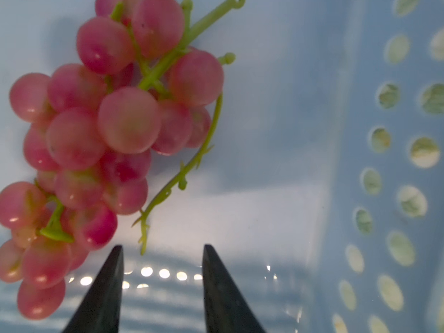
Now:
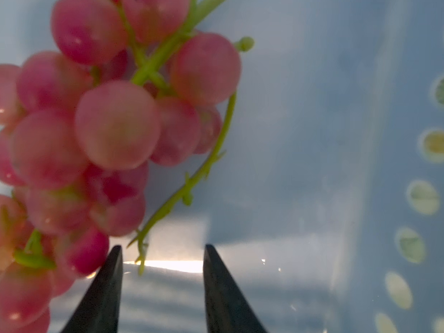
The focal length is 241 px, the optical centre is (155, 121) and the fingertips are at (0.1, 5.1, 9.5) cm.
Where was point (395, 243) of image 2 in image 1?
[353, 218]
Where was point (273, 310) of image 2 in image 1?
[258, 286]
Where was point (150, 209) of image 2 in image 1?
[152, 192]
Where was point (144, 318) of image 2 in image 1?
[145, 295]
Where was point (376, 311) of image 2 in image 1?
[339, 279]
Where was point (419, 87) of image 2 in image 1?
[368, 93]
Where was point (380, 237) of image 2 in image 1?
[342, 214]
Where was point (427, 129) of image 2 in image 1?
[374, 126]
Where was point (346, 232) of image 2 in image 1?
[316, 213]
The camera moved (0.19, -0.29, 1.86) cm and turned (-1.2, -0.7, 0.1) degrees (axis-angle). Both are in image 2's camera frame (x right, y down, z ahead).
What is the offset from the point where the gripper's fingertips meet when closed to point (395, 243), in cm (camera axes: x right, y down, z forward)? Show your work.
In image 1: (353, 218)
Lens distortion: small
Corrected for the turn = (353, 218) rotated by (1.2, 0.7, -0.1) degrees = (356, 213)
Shift in x = 356 - 395 = -39 px
Pixels from centre = 356 - 155 = 201 px
Depth = (focal length * move right - pixels from centre * move ahead) / shift = (241 * 0.19 - 201 * 1.86) / (-39) = (45.79 - 373.86) / (-39) = -328.07 / (-39) = 8.4 cm
Right of the camera ≈ 8.4 cm
Down from the camera ≈ 4.0 cm
From the fingertips = (right, down, depth) - fingertips = (8.4, 4.0, 8.4) - (0.1, 5.1, 9.5) = (8.3, -1.1, -1.1) cm
Is that point where the fingertips would close? no
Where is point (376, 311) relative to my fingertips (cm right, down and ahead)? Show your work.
In image 1: (339, 279)
Lens distortion: small
Corrected for the turn = (339, 279) rotated by (1.2, 0.7, -0.1) degrees = (341, 273)
Shift in y = 273 - 311 = -38 px
Pixels from centre = 273 - 121 = 152 px
Depth = (focal length * move down - pixels from centre * move ahead) / shift = (241 * (-0.29) - 152 * 1.86) / (-38) = (-69.89 - 282.72) / (-38) = -352.61 / (-38) = 9.3 cm
Right of the camera ≈ 8.5 cm
Down from the camera ≈ 6.9 cm
From the fingertips = (right, down, depth) - fingertips = (8.5, 6.9, 9.3) - (0.1, 5.1, 9.5) = (8.4, 1.8, -0.2) cm
Is that point where the fingertips would close? no
